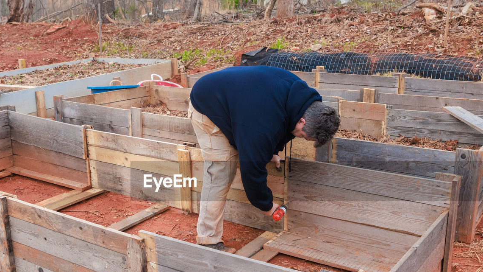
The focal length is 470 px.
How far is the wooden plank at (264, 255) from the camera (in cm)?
442.6
